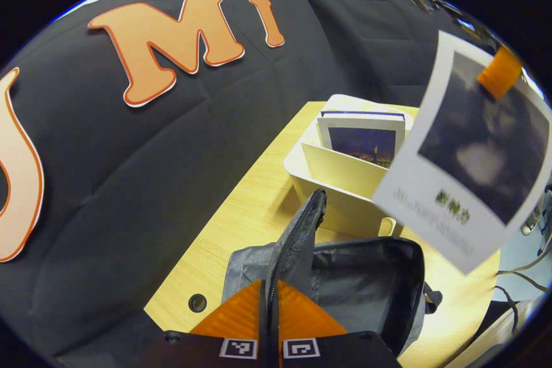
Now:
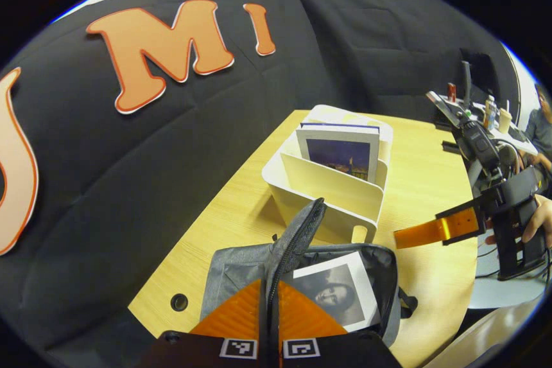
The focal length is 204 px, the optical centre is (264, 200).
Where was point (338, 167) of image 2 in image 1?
[363, 157]
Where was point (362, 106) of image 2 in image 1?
[375, 96]
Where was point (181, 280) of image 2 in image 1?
[199, 279]
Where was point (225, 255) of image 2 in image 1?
[243, 256]
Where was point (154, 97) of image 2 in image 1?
[164, 90]
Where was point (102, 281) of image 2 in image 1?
[116, 283]
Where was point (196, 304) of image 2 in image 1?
[215, 305]
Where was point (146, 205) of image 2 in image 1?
[160, 202]
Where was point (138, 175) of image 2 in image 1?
[151, 170]
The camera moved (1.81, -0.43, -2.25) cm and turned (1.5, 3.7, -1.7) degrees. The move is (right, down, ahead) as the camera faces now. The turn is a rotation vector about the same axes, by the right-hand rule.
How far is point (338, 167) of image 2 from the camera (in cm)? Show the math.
Same point in image 1: (363, 157)
Lens distortion: too large to triangulate
Depth by eye ≈ 40.3 cm
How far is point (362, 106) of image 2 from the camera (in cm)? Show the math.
Same point in image 1: (375, 96)
Lens distortion: too large to triangulate
Depth by eye ≈ 112.0 cm
